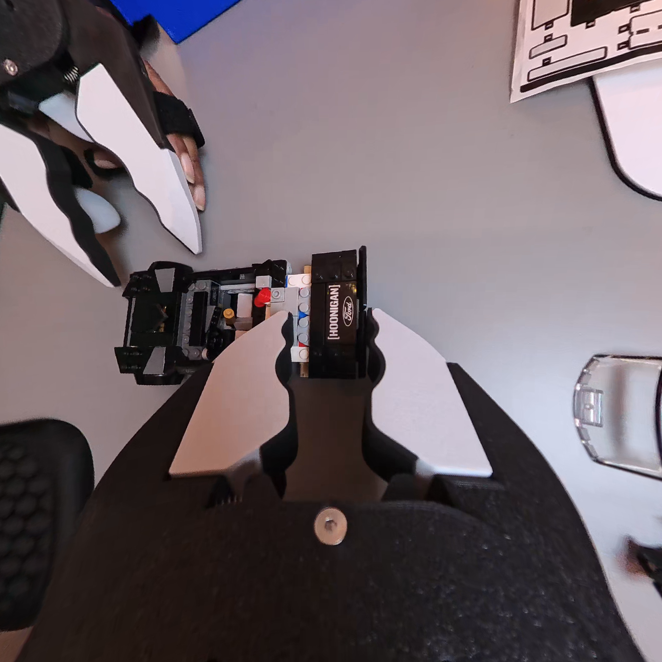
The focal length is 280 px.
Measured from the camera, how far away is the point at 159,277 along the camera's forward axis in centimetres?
17.1

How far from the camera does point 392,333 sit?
0.357 ft

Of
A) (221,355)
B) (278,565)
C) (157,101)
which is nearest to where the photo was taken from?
(278,565)

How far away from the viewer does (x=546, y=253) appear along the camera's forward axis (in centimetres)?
14.1

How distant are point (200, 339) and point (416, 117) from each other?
18.7cm

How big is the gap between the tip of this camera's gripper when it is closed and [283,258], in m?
0.06

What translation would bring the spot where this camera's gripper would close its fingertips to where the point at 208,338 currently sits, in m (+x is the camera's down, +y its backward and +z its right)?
(0.013, -0.015, -0.070)

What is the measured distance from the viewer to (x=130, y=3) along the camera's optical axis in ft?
0.69

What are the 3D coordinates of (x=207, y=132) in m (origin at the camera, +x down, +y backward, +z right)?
(-0.155, -0.217, -0.096)

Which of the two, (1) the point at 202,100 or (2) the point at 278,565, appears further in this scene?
(1) the point at 202,100

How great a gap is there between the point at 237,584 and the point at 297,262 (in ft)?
0.52

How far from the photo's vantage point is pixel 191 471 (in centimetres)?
6.2

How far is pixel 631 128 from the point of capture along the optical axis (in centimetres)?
13.5

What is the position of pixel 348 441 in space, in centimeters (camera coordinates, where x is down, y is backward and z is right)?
(6.1, -15.3, 1.0)

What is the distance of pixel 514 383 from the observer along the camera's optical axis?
136 millimetres

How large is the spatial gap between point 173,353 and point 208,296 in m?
0.04

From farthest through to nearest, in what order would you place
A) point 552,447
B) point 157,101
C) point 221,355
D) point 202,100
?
point 202,100 → point 157,101 → point 552,447 → point 221,355

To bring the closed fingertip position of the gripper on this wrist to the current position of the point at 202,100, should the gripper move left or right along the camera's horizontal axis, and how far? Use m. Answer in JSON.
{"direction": "left", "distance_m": 0.104}

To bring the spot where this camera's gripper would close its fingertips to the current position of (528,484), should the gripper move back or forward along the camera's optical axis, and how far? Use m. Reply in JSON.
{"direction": "back", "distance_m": 0.085}

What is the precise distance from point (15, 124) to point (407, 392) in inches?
9.27

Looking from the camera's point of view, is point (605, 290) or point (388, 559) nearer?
point (388, 559)

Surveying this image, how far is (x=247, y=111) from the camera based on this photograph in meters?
0.21

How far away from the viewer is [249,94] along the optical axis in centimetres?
21.2

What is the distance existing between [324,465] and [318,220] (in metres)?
0.15

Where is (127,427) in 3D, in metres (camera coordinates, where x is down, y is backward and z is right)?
(0.068, -0.194, -0.142)

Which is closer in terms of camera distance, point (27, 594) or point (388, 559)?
point (388, 559)

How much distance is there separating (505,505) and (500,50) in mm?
236
